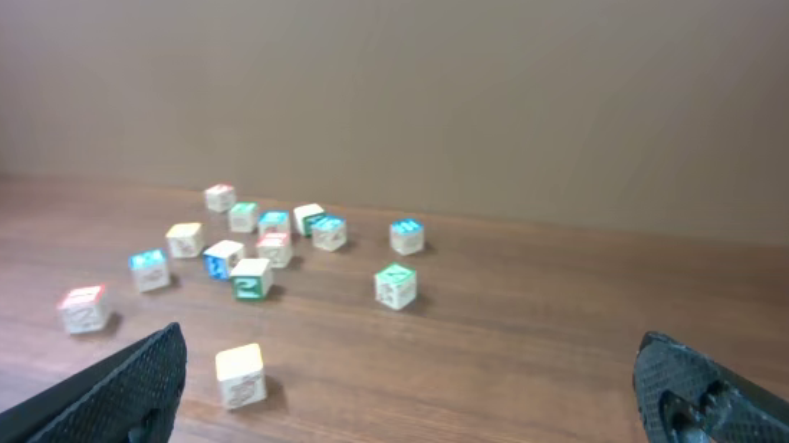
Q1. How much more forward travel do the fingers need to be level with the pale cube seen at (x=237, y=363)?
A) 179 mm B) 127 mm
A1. A

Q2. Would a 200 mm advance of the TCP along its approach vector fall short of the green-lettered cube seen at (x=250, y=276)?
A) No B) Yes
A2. B

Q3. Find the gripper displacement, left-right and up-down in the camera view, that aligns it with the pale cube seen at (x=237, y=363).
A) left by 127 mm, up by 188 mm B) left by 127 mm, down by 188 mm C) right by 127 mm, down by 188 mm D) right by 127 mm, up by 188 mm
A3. B

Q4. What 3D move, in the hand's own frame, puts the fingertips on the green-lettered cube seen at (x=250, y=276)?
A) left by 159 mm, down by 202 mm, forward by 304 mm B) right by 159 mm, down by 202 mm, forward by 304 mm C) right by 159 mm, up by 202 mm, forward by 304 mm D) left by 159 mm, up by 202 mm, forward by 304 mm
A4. A

